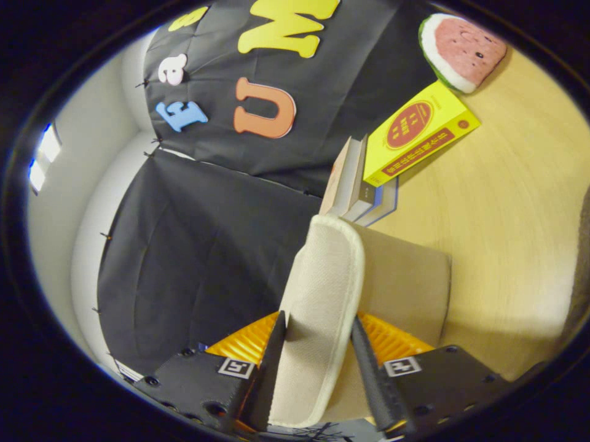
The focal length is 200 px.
How far back from the lens is the yellow book seen at 419,132 in mm? Leave out the unit.
260
Distance between the yellow book seen at 419,132 and the black cloth wall seen at 200,258 please
Give it in mm. Leave out the unit.
1121
how much deeper in the frame is the black cloth wall seen at 200,258 than point 426,252
Give it in mm. Leave out the unit.
828
Next, the distance between point 456,231 and point 205,316. Give it in mm. Leave out the unit.
1131
What distance separates point 177,257 from point 418,301 in mm? Leave out the unit.
1166
Any idea how far point 345,104 is from point 426,252 in mm? Leave out the unit.
656
I'm trying to tell which is farther from the camera, point 345,104 or point 418,301.
point 345,104
In terms of distance to the camera, which is greater: point 456,231 or point 177,257?
point 177,257
